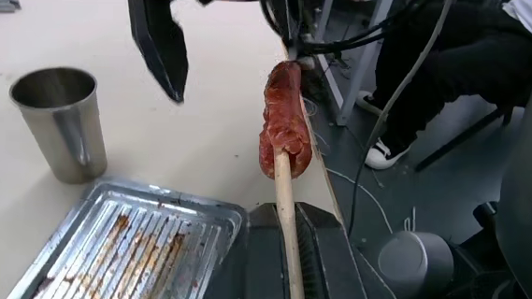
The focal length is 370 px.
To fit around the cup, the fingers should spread 6.0 centimeters.
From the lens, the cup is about 29.8 centimeters away.
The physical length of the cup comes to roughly 10.6 centimeters.
